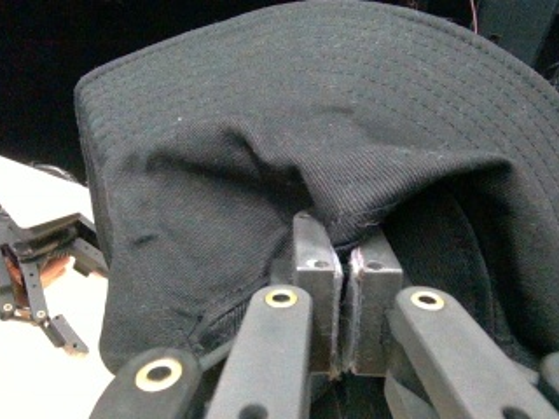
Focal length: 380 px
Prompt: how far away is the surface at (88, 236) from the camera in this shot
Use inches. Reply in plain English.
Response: The z-distance from the camera to the surface at (88, 236) is 13.8 in.

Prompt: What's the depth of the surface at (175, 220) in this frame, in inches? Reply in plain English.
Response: Looking through the camera, the surface at (175, 220) is about 4.2 in away.

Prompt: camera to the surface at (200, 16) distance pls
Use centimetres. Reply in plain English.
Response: The surface at (200, 16) appears at a camera distance of 108.4 cm.

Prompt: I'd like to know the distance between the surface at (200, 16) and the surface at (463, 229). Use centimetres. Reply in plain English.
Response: The real-world distance between the surface at (200, 16) and the surface at (463, 229) is approximately 116.7 cm.

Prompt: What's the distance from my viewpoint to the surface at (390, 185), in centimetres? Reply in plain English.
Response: The depth of the surface at (390, 185) is 8.4 cm.

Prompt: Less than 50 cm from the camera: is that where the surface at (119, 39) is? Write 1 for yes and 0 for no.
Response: 0

